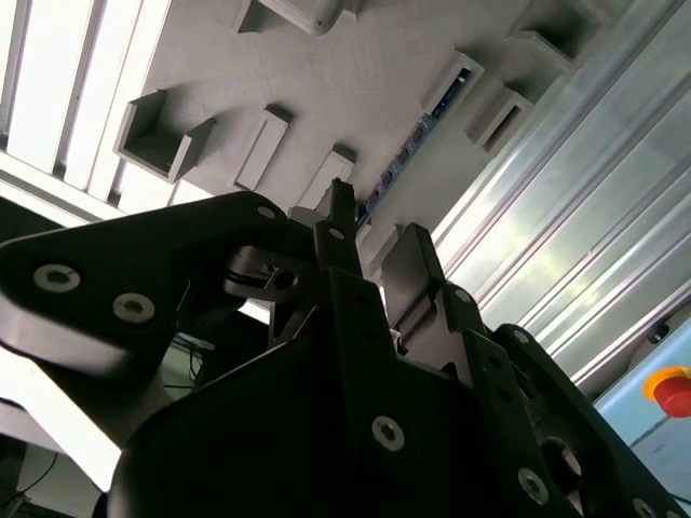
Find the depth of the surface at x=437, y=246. Maybe 31.2 cm.
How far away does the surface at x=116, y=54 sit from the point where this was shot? Around 25.6 cm.
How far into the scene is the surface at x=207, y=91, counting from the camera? That's 25.8 cm.
